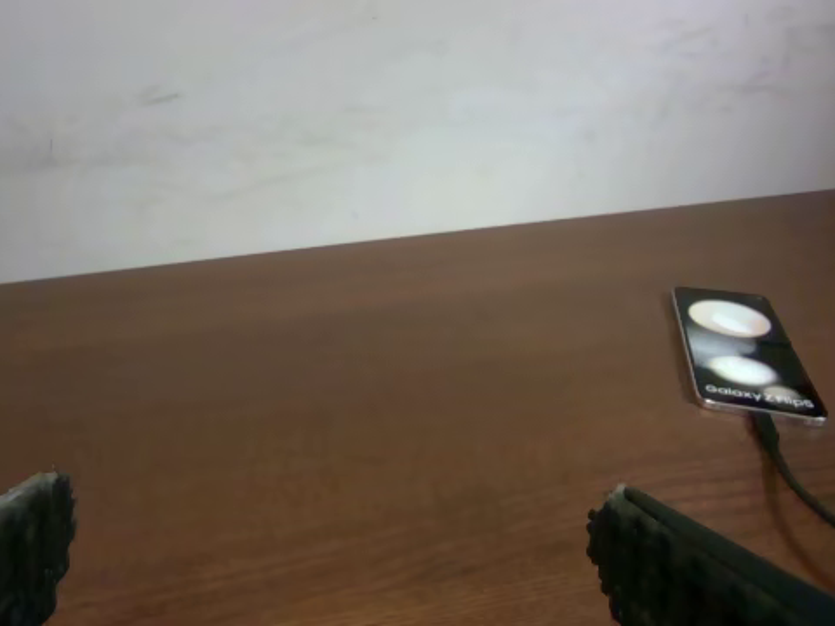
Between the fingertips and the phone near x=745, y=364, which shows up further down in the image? The fingertips.
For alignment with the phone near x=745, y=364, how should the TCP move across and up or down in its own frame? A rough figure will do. 28 centimeters to the right, 13 centimeters down.
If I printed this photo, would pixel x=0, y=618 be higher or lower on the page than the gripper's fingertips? Lower.
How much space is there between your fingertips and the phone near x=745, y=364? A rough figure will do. Approximately 41 centimeters.
